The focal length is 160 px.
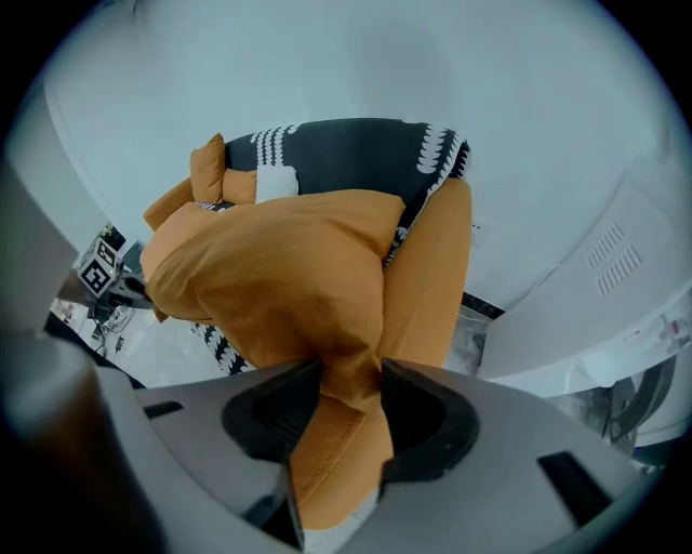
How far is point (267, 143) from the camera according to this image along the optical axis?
509mm

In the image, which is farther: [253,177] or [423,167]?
[253,177]

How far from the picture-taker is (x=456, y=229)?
226 mm

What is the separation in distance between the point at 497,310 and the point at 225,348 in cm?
97.8

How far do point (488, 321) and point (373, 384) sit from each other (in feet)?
2.757

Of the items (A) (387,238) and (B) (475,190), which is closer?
(A) (387,238)

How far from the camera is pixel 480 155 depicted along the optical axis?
11.22 inches

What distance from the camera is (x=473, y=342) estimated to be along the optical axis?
1.925ft

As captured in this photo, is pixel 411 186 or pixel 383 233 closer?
pixel 383 233

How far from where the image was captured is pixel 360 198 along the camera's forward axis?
0.205 m

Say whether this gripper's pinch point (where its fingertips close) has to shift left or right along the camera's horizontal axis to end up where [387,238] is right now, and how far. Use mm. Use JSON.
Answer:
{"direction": "right", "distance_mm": 58}

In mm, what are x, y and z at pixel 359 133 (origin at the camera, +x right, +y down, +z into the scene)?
(33, -394, 361)

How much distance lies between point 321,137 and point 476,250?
62.7 centimetres

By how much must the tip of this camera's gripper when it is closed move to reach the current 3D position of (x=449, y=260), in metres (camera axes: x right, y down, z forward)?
(0.135, -0.075, 0.079)

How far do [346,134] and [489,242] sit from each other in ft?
1.812

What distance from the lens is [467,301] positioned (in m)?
0.647

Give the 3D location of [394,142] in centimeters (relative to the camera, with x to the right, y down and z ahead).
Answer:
(11.7, -34.0, 33.3)

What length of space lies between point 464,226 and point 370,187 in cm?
28.3

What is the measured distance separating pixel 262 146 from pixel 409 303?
80.8cm

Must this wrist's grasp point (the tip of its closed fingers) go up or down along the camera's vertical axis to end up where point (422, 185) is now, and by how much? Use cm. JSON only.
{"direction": "up", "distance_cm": 27.8}

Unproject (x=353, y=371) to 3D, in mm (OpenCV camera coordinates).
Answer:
(4, 63, 100)

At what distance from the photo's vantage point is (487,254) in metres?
0.457

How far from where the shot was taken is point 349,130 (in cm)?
36.9

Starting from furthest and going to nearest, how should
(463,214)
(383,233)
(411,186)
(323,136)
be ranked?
(323,136) > (411,186) > (463,214) > (383,233)

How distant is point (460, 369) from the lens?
0.528m

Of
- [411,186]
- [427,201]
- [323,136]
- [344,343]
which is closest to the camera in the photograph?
[344,343]

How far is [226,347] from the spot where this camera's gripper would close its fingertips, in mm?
338
